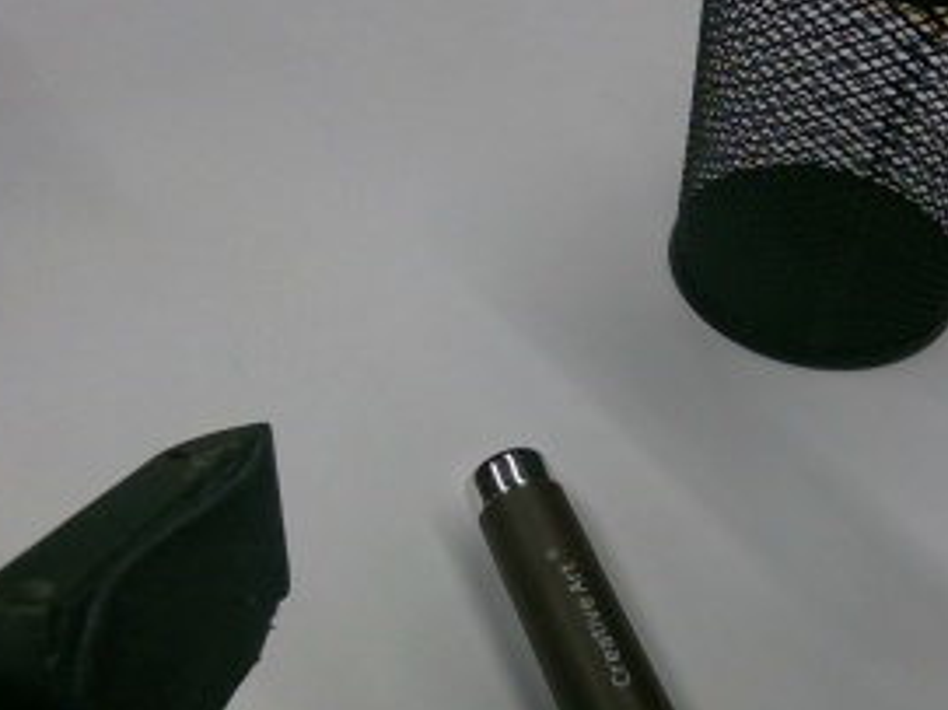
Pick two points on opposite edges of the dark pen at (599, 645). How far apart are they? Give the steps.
Real span ~ 1.8 cm
Edges: (544, 673), (632, 629)
Apparent span = sqrt((632 - 544)**2 + (673 - 629)**2) = 98 px
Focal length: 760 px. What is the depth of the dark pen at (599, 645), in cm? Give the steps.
Depth = focal length * real span / apparent span = 760 * 1.8 / 98 = 14.0 cm
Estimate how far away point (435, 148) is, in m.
0.263
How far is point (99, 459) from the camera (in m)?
0.183
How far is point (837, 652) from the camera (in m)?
0.154
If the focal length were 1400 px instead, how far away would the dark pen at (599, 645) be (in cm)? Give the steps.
Depth = focal length * real span / apparent span = 1400 * 1.8 / 98 = 25.7 cm
